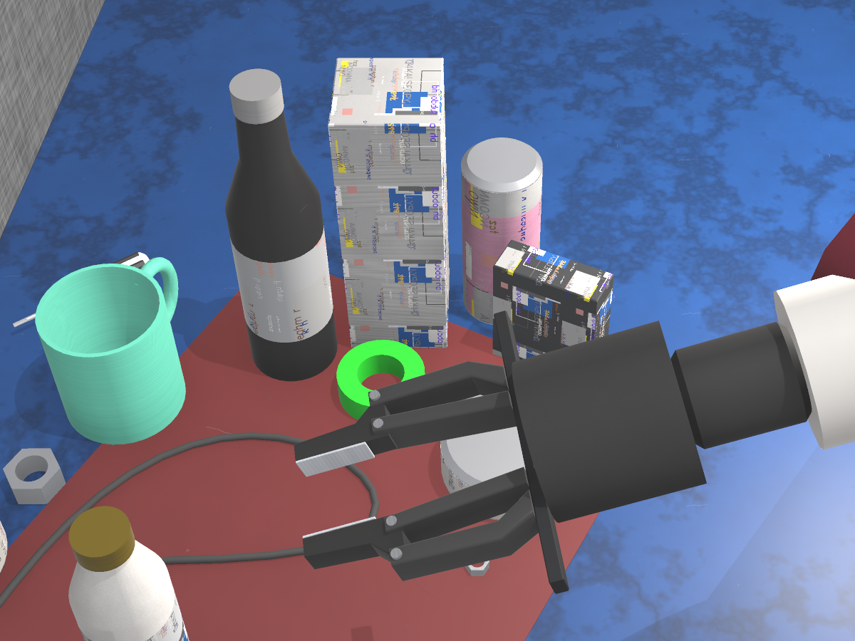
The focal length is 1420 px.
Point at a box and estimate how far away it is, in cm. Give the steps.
Position in the image: (549, 300)
Edge pixels: (493, 297), (610, 309)
Size in pixels = sqrt((610 - 493)^2 + (309 - 297)^2) = 118 px
Physical size: about 7.8 cm
Depth = focal length * physical size / size in pixels = 1420 * 7.8 / 118 = 93.9 cm
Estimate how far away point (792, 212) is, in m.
1.071
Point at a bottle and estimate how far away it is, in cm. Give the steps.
Position in the image: (120, 582)
Edge pixels: (68, 596), (165, 566)
Size in pixels = sqrt((165 - 68)^2 + (596 - 566)^2) = 102 px
Physical size: about 5.0 cm
Depth = focal length * physical size / size in pixels = 1420 * 5.0 / 102 = 69.6 cm
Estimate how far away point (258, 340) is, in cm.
95.2
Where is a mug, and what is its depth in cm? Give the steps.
Position in the image: (124, 376)
Edge pixels: (102, 264), (123, 444)
Size in pixels = sqrt((123 - 102)^2 + (444 - 264)^2) = 181 px
Physical size: about 11.9 cm
Depth = focal length * physical size / size in pixels = 1420 * 11.9 / 181 = 93.4 cm
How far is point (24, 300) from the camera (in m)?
1.033
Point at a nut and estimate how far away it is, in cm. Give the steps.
Position in the image: (31, 465)
Edge pixels: (22, 448), (47, 503)
Size in pixels = sqrt((47 - 22)^2 + (503 - 448)^2) = 60 px
Physical size: about 4.0 cm
Depth = focal length * physical size / size in pixels = 1420 * 4.0 / 60 = 94.7 cm
